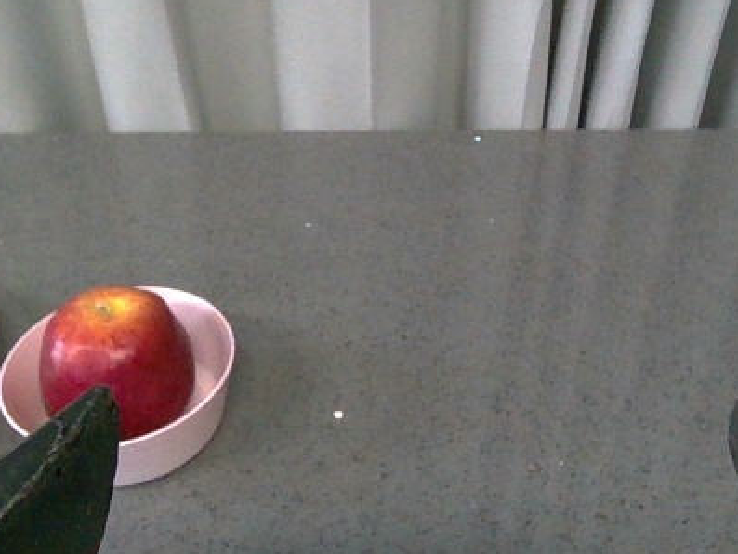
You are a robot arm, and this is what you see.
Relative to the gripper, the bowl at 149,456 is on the left.
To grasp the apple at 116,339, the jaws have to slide left.
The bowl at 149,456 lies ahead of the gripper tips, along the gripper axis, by 18.5 cm.
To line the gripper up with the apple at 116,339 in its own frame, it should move 12.8 cm left and 15.1 cm down.
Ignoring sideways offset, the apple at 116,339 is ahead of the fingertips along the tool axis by 21.0 cm.
